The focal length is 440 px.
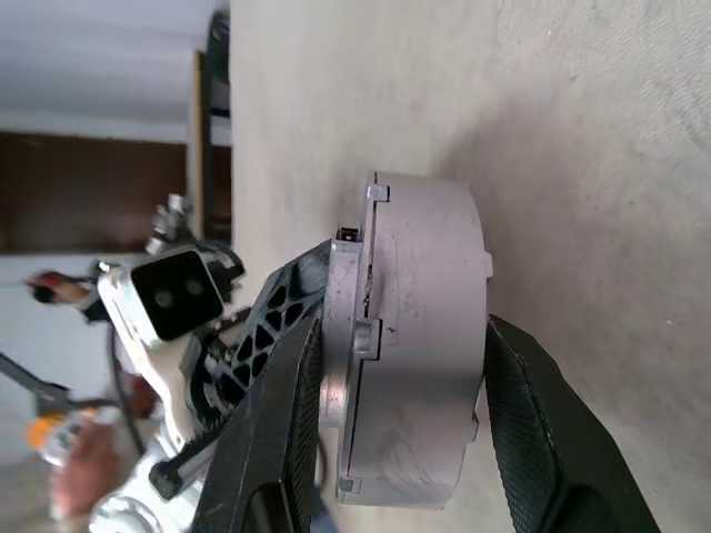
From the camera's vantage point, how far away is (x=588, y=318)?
12.5 cm

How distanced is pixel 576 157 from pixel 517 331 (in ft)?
0.221

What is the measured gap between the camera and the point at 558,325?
0.134 metres

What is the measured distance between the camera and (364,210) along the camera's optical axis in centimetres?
9.8

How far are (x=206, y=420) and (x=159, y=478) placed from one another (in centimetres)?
3.3

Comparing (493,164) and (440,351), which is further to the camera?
(493,164)

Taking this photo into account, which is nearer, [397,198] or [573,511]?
[573,511]

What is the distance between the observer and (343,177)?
0.285 meters

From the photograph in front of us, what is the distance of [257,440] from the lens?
0.066 metres

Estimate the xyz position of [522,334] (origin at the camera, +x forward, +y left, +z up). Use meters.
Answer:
(0.087, -0.035, -0.014)

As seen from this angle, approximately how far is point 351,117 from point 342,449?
221mm

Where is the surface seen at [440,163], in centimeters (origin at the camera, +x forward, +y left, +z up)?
(18.9, -3.9, 4.4)

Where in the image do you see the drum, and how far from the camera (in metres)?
(417, 311), 0.086 metres

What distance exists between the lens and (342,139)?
0.282 m

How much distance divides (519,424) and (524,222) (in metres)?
0.087

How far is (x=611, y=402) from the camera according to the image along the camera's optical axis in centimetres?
11.8

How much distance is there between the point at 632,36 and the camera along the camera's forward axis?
10.9 centimetres

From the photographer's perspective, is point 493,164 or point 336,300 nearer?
point 336,300
